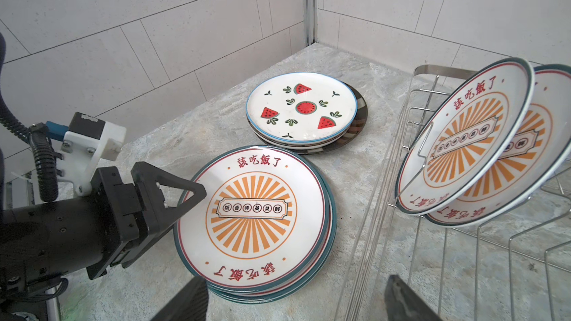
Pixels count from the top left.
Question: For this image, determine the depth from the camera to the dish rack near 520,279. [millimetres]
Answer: ~252mm

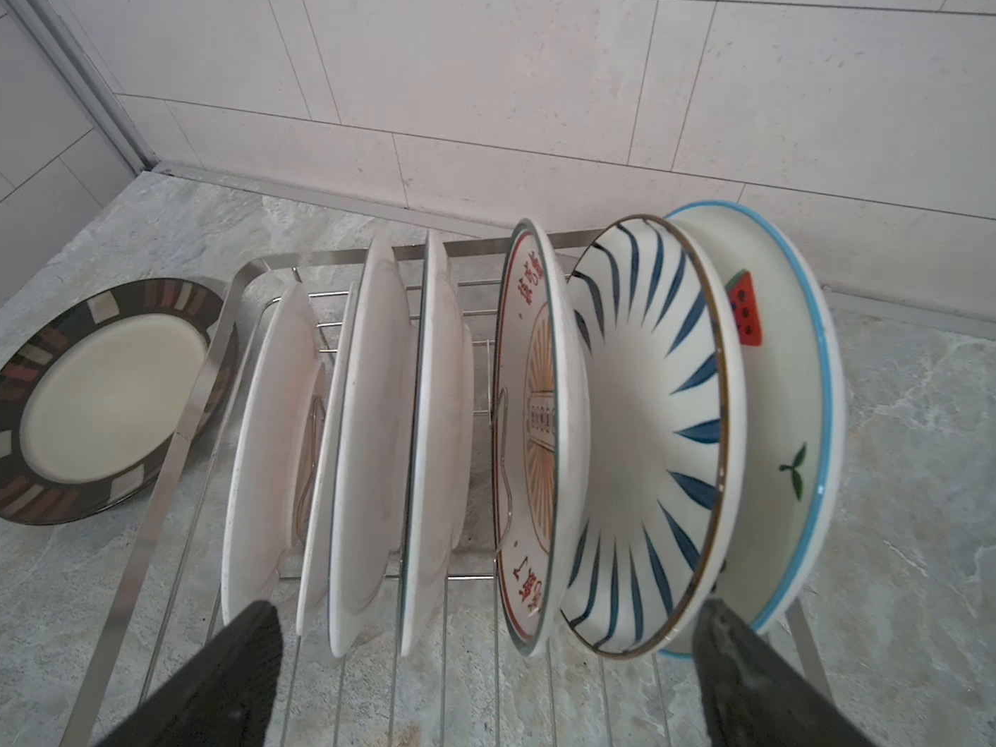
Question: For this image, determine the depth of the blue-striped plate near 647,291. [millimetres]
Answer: ~230mm

